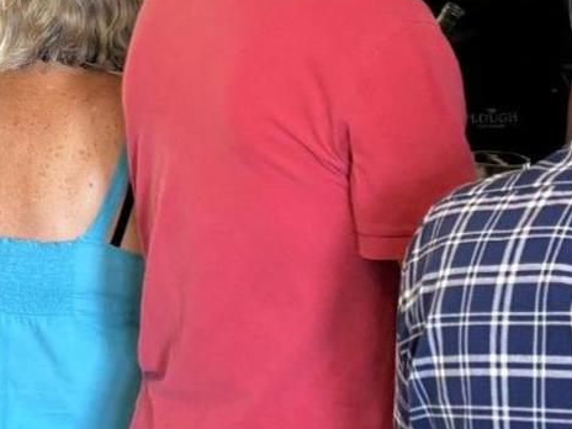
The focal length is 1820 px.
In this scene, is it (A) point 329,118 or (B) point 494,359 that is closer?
(B) point 494,359

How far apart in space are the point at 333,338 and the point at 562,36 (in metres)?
2.13

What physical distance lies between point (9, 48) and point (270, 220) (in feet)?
1.87

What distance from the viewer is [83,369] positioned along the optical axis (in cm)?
223

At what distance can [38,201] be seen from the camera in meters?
2.19

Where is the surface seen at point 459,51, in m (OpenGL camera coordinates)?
(0.36, 0.34, -3.79)

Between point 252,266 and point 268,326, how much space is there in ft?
0.20

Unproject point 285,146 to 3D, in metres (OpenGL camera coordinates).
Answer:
(0.00, 0.07, -1.79)

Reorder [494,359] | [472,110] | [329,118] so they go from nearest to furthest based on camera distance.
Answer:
[494,359] < [329,118] < [472,110]

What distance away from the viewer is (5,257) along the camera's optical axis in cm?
220

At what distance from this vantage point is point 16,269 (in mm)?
2207

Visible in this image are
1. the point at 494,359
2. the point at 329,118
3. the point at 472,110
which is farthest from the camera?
the point at 472,110

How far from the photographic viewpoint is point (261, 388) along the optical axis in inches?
72.5

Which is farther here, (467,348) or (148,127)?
(148,127)

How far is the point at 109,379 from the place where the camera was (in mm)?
2236

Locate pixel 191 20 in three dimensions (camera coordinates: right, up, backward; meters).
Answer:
(-0.10, 0.20, -1.90)

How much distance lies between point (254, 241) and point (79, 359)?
48cm

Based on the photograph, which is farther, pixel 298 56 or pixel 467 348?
pixel 298 56

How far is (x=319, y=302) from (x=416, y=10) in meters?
0.30

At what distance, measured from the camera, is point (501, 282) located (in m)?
1.44

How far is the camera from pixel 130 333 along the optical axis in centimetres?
223

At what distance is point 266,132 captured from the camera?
179 cm

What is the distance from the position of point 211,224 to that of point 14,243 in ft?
1.41
